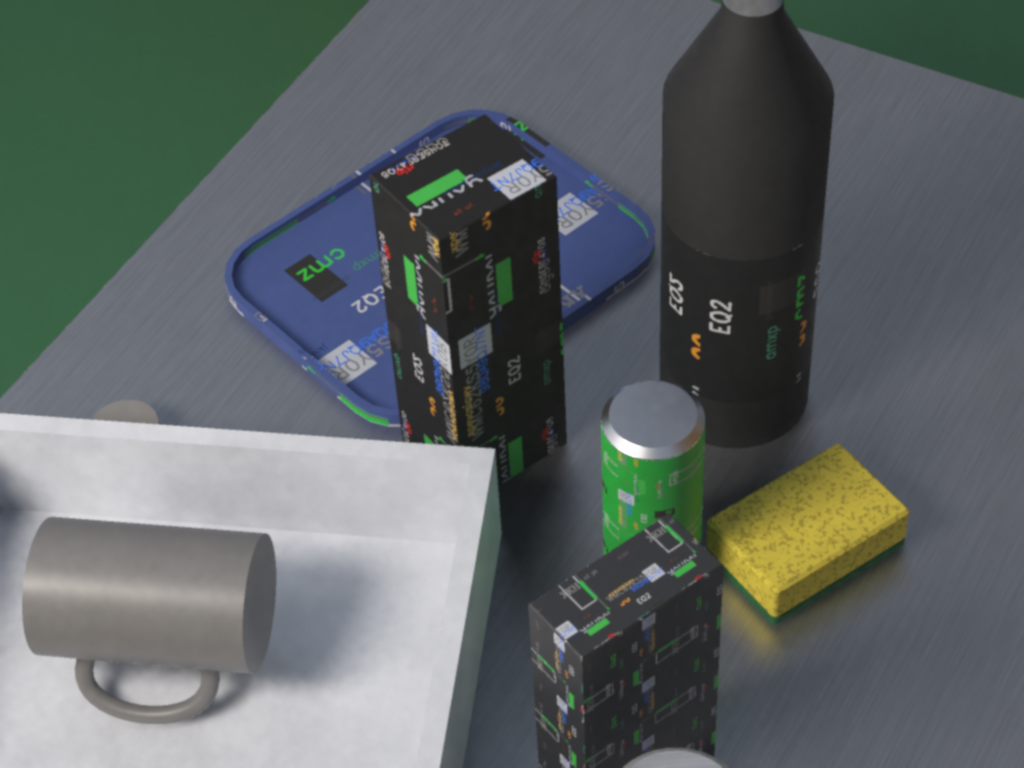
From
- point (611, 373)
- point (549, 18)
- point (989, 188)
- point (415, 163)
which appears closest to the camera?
point (415, 163)

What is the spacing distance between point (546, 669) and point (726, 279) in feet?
0.85

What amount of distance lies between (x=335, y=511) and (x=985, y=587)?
361mm

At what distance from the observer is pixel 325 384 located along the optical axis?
131.5 centimetres

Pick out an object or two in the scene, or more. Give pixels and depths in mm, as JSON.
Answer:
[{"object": "sponge", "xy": [807, 533], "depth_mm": 1189}, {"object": "box", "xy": [474, 295], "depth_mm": 1137}]

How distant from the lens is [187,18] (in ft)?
8.45

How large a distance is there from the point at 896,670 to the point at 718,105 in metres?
0.32

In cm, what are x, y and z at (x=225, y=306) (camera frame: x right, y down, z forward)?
(-17.8, -4.8, 136.5)

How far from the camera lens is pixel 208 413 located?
130.7 centimetres

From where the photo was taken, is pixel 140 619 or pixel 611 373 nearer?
pixel 140 619

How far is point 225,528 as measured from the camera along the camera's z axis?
49.03 inches

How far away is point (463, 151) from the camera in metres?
1.13

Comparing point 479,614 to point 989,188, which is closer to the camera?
point 479,614

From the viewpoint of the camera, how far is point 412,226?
43.73 inches

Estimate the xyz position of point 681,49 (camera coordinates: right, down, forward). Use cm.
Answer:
(11.7, -23.0, 150.8)

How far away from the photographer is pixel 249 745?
1149 millimetres

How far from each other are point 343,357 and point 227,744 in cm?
27.6

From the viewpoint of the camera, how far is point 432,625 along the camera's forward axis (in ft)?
3.92
